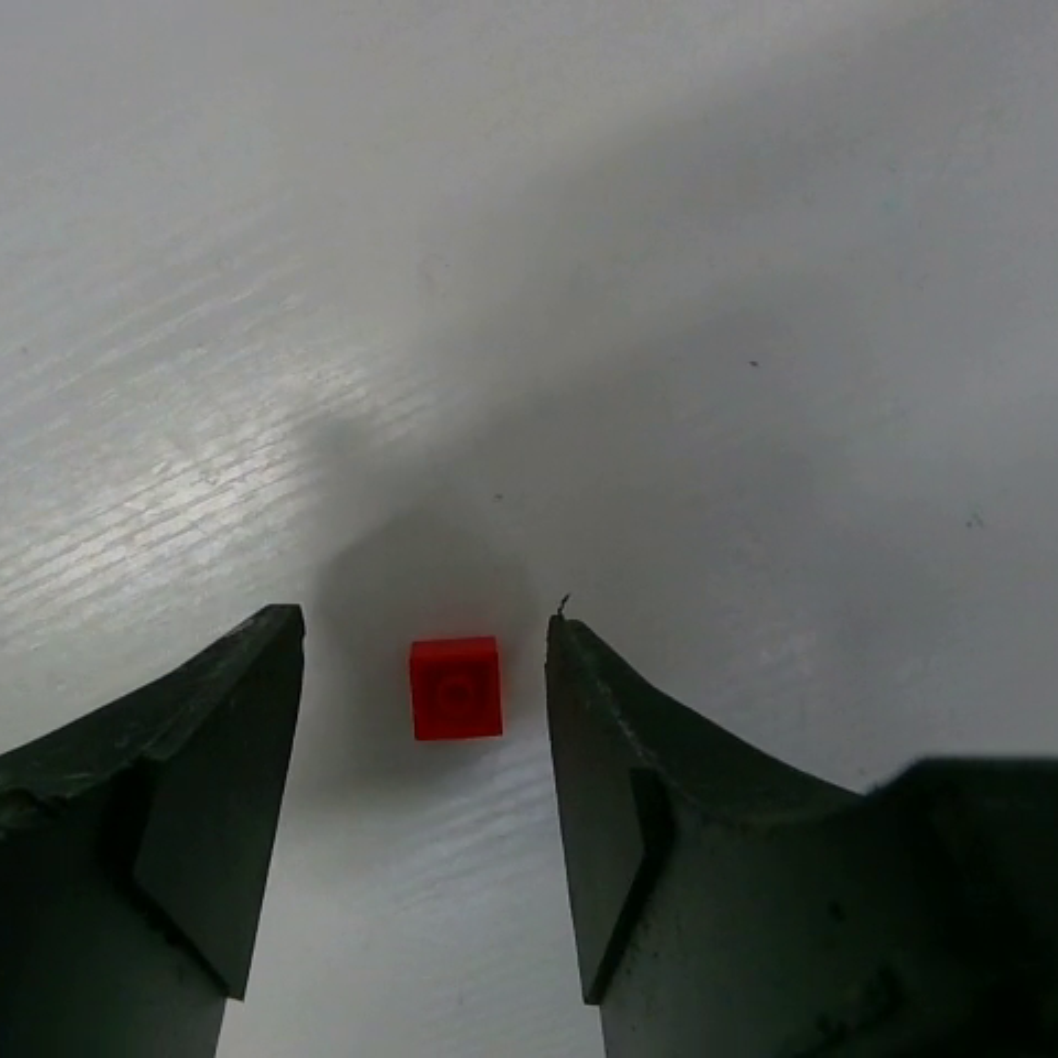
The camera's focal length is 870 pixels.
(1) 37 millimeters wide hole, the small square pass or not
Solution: yep
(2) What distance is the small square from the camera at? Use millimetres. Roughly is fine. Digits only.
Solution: 157
